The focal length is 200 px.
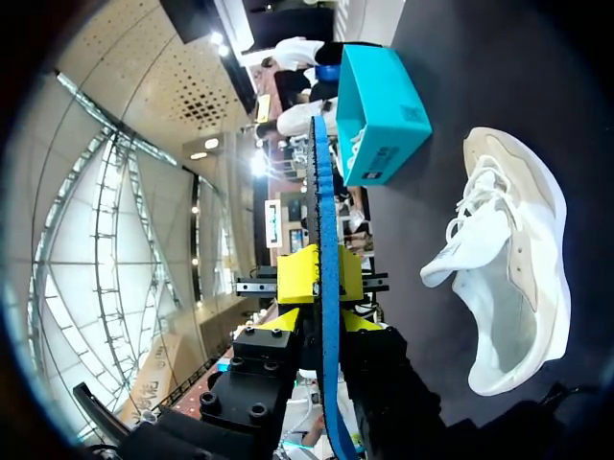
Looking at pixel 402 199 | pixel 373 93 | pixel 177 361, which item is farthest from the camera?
pixel 177 361

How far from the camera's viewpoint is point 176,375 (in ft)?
9.929

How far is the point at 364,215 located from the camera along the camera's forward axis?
86.74 inches

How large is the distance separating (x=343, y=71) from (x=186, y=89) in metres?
5.366

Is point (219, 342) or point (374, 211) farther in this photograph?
point (219, 342)

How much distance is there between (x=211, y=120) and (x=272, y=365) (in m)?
6.455

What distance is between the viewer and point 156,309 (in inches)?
131.66

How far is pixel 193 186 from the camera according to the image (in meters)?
5.310

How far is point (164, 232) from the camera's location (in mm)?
4071

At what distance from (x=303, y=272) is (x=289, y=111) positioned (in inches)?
83.76

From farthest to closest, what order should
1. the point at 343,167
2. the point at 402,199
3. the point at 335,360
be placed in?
1. the point at 343,167
2. the point at 402,199
3. the point at 335,360

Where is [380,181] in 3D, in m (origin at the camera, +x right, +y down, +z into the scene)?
(0.198, -0.179, 0.633)

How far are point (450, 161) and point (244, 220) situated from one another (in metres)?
6.195

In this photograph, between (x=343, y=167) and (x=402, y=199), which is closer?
(x=402, y=199)

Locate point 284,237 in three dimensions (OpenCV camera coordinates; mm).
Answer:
(-1060, 44, 5886)

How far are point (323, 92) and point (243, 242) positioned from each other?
16.763ft

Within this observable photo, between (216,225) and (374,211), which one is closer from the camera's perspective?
(374,211)

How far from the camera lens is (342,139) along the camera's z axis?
693 millimetres

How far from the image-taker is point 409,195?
19.20 inches

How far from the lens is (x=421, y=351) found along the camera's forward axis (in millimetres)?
420

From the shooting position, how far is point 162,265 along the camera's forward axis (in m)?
3.861

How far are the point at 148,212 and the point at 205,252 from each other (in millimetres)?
2402

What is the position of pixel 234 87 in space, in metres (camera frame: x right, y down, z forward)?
(-2.276, -3.923, 3.929)
